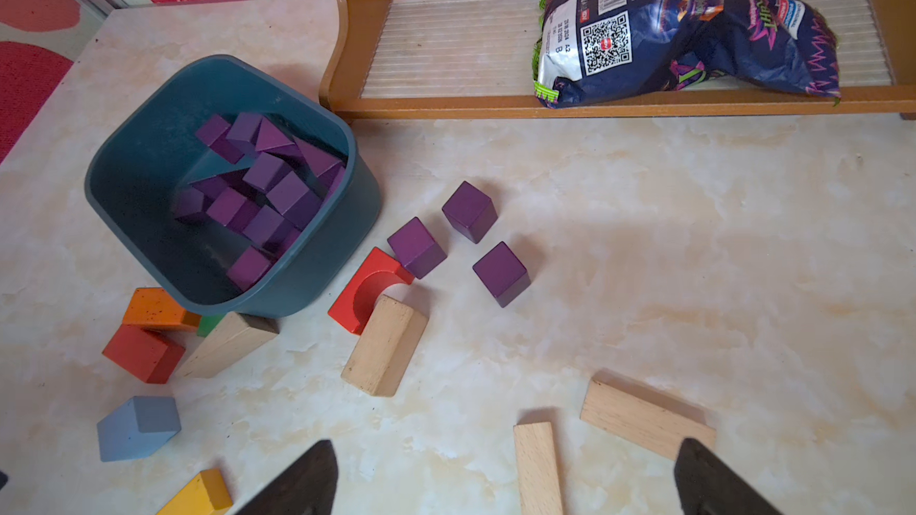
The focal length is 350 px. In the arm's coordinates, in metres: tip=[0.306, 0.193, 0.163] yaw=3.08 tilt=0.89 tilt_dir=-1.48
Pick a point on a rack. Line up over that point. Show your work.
Rack: at (650, 106)
Where the gripper would land: (542, 443)
Error right in the picture ≈ 0.094 m
Error up in the picture ≈ 0.228 m
Picture right, in the arm's axes = (cos(yaw), sin(yaw)) = (cos(3.08), sin(3.08)) = (-0.998, 0.062)
Picture up, in the arm's axes = (-sin(yaw), cos(yaw)) = (-0.062, -0.998)
Move = error right * picture right + error up * picture up = 0.094 * (-0.998, 0.062) + 0.228 * (-0.062, -0.998) = (-0.108, -0.222) m
Target = tip + move = (0.306, 0.193) + (-0.108, -0.222) = (0.198, -0.029) m
Distance to move = sqrt((-0.108)^2 + (-0.222)^2) = 0.247 m
Lined up before moving (within 0.02 m)? 0.247 >= 0.02, so no
